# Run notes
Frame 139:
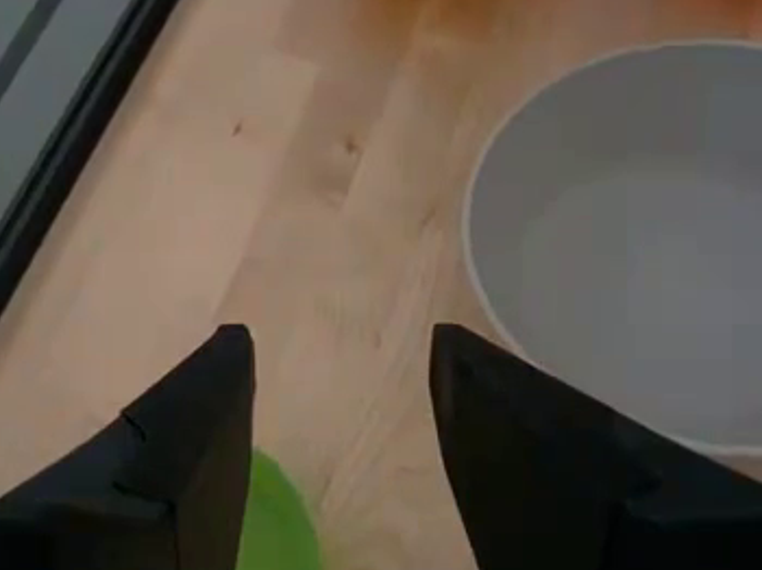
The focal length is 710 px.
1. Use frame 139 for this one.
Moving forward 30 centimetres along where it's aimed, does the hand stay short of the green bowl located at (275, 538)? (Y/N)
N
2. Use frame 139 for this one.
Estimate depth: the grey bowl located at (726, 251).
30.4 centimetres
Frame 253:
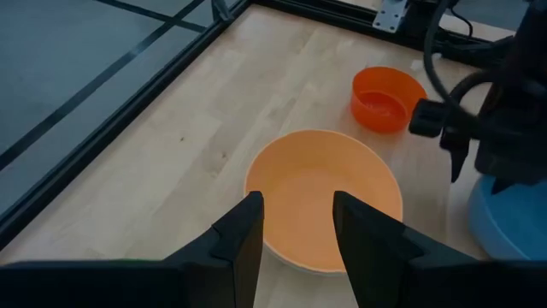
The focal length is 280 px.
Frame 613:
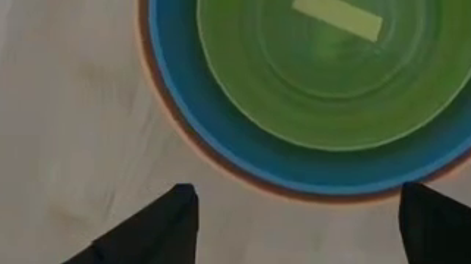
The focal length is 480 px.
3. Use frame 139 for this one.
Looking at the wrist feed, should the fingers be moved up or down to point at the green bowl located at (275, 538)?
down
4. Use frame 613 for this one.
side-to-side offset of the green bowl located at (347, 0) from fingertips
right by 3.3 centimetres
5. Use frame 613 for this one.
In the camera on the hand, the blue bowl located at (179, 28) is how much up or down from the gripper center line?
up by 2.5 centimetres
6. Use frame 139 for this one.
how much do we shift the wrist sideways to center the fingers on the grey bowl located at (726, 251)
right by 18.2 centimetres
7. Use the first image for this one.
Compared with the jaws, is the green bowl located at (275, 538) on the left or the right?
left
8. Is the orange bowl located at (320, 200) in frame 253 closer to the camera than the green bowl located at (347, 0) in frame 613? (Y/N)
N
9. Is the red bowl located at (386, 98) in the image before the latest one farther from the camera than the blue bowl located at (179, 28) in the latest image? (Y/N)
Y
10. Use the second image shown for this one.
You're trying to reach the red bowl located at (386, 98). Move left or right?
right
